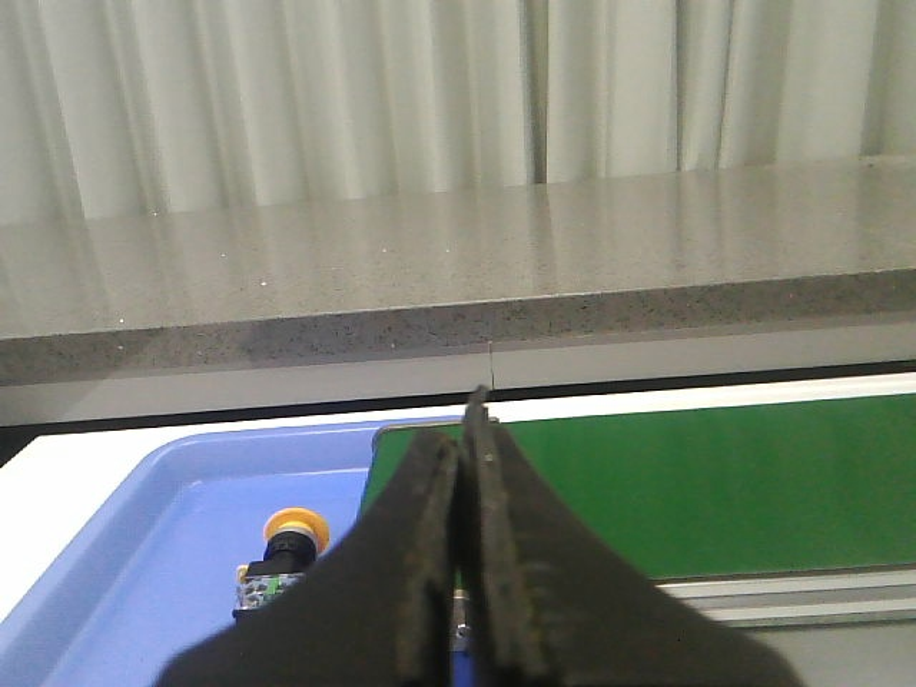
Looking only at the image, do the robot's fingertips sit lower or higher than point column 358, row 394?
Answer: lower
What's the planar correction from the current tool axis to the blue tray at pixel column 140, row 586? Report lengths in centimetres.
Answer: 18.4 centimetres to the left; 22.5 centimetres down
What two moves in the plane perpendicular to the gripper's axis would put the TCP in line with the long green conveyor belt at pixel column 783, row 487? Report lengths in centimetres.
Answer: 16.0 centimetres to the right; 12.7 centimetres down
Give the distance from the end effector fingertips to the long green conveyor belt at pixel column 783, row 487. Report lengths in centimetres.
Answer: 28.2 centimetres
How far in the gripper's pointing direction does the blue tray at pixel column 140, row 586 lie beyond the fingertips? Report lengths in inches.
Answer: 9.6 inches
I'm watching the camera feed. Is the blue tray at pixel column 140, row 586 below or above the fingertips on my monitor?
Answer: below
